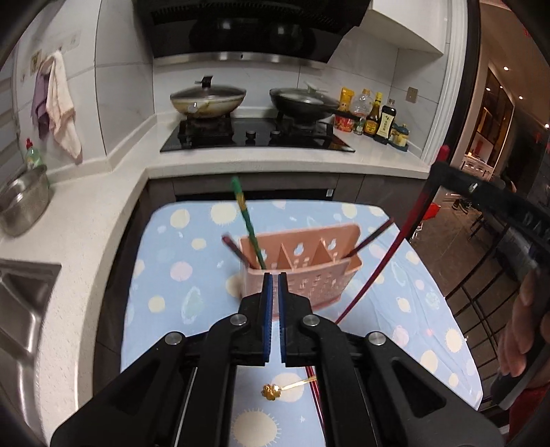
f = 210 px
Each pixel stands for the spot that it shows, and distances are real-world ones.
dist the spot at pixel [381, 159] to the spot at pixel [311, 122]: 35.6 cm
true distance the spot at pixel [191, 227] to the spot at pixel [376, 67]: 139.8 cm
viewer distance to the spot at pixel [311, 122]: 87.6 cm
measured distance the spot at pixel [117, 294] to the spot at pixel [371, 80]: 158.0 cm
